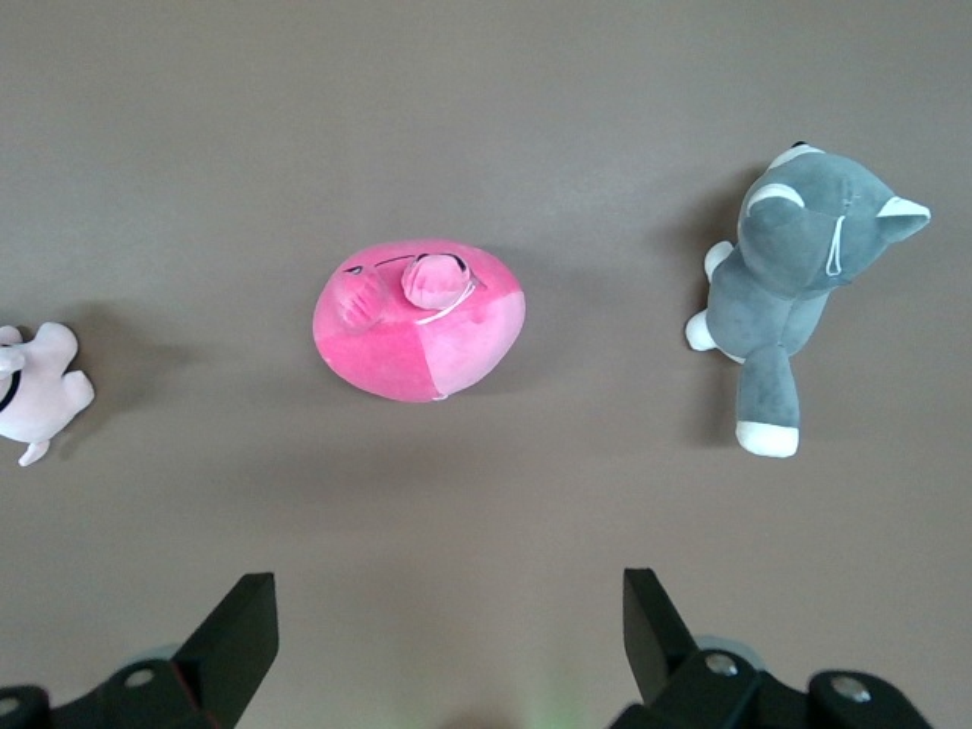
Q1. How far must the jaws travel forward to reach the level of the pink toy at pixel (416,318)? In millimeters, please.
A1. Approximately 310 millimetres

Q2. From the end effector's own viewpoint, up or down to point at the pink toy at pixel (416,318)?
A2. Up

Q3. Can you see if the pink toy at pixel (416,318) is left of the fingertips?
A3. Yes

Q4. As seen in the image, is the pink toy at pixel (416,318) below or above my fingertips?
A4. Above

